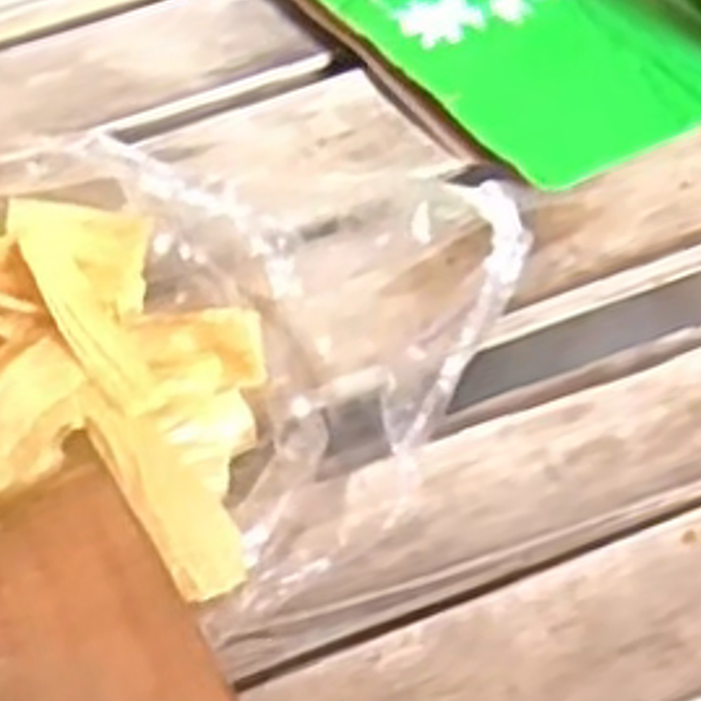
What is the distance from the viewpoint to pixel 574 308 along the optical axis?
535 millimetres

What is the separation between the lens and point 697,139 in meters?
0.568

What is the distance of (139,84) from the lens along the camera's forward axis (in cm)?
60.3

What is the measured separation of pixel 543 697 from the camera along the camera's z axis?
0.425m

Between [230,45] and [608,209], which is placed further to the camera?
[230,45]

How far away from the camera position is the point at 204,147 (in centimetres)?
56.7

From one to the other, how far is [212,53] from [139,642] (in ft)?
0.902

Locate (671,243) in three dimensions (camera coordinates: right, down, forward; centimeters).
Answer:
(10.5, -3.5, 54.0)

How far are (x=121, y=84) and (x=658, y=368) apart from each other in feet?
0.762

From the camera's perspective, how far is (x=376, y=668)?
17.11 inches

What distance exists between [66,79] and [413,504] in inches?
9.37

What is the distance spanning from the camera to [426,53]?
58.2 centimetres

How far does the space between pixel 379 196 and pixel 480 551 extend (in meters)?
0.105

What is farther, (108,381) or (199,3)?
(199,3)

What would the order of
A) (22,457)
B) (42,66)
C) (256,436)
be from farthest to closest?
(42,66)
(256,436)
(22,457)

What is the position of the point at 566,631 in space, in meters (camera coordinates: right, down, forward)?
(0.059, 0.077, 0.442)

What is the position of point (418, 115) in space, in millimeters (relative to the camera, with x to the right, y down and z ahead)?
(23, -83, 574)

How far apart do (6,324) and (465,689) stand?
0.560ft

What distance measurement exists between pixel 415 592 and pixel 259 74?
234 mm

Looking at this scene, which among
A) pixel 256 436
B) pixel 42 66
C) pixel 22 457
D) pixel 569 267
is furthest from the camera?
pixel 42 66

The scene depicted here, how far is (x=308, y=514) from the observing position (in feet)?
1.513

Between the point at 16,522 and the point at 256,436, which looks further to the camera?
the point at 256,436

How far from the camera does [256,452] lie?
48.4 cm
